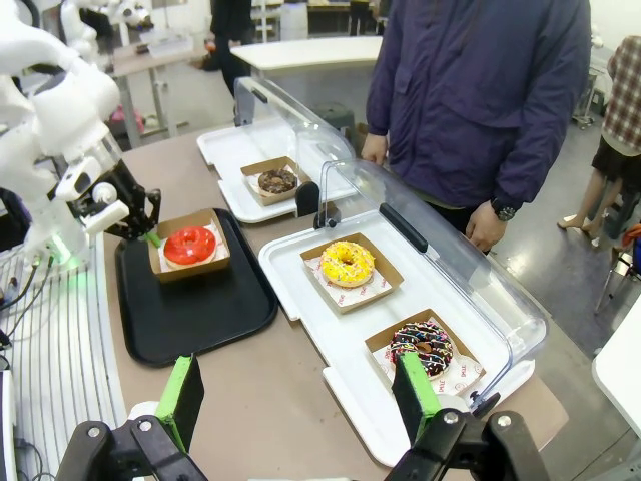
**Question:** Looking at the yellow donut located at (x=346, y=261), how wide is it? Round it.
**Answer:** About 9cm across.

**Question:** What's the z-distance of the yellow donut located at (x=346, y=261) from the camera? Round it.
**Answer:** Estimated at 64cm.

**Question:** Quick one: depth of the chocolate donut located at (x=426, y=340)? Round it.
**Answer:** Approximately 50cm.

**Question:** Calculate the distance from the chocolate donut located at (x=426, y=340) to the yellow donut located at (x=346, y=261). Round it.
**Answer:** 21cm or so.

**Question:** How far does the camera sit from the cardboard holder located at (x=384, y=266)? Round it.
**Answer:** It's roughly 63cm from the lens.

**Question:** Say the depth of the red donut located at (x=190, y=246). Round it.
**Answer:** The depth is 60cm.

